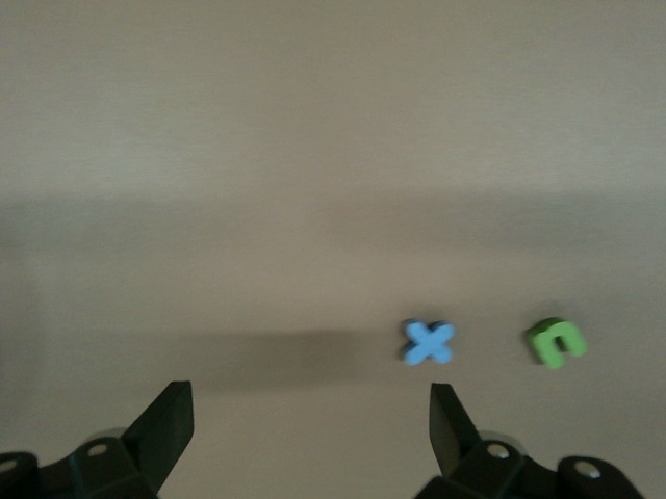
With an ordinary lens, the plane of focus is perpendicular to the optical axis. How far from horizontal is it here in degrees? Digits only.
9
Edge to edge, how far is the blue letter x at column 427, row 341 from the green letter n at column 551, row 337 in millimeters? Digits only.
41
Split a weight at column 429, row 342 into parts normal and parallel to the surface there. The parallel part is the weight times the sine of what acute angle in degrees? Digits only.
3
